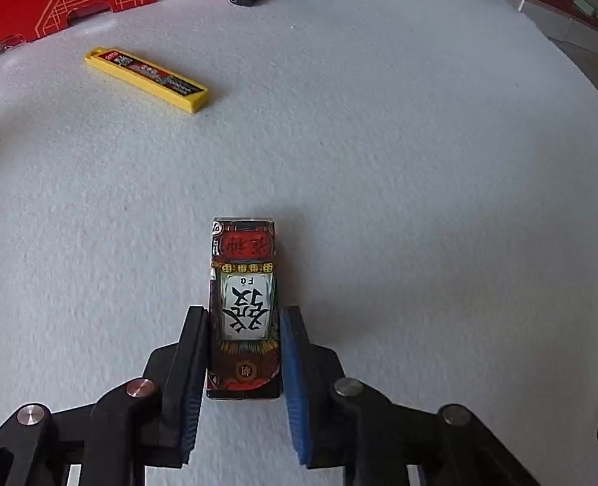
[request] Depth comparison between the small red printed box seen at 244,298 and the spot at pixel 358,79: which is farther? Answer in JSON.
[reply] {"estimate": "spot at pixel 358,79"}
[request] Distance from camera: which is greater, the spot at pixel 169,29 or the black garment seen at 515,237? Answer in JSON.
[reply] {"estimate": null}
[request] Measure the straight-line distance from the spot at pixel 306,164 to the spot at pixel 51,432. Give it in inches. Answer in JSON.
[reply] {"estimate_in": 5.7}
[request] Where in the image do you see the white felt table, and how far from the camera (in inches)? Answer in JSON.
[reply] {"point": [429, 156], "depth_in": 7.1}
